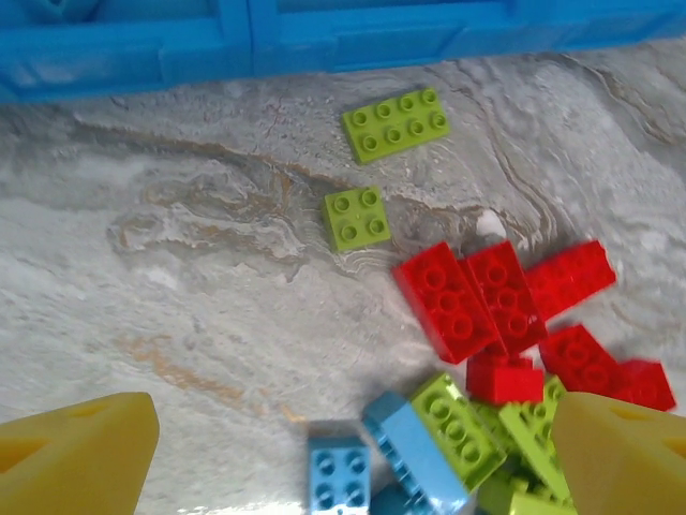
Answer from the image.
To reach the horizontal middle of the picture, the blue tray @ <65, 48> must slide right.
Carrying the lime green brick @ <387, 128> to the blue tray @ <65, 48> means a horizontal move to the left in the frame.
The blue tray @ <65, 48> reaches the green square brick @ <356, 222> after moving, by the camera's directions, 4.9 in right, 2.7 in down and 2.3 in forward.
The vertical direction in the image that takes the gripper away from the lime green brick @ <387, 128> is down.
